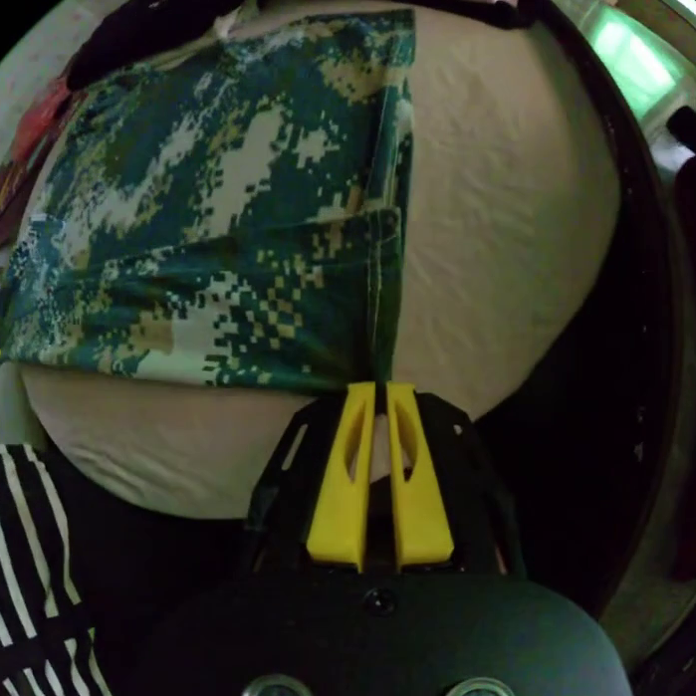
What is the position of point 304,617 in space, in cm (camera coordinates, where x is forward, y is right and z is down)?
(3.6, -1.0, 4.9)

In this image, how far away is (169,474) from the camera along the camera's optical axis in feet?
0.718

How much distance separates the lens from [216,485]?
0.691ft

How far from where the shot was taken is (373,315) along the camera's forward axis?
18.7cm

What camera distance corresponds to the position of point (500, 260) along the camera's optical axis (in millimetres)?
170

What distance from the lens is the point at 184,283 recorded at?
0.671 ft

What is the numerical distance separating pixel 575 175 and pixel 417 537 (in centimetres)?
27.1

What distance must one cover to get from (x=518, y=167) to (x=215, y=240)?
0.238m

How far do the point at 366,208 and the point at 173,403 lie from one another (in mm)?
218

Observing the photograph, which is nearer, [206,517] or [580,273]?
[580,273]

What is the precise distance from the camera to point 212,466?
0.690ft

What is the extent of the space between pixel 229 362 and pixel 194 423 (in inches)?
2.55

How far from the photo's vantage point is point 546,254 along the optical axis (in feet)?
0.538

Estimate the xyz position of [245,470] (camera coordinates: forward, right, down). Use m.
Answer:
(0.205, -0.086, 0.096)

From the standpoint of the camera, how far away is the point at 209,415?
20.9 cm

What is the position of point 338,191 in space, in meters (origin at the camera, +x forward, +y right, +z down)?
(0.187, -0.009, -0.113)

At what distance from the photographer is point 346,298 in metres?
0.191

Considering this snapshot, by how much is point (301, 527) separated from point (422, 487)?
3.4 cm

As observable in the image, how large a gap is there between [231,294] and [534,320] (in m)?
0.218
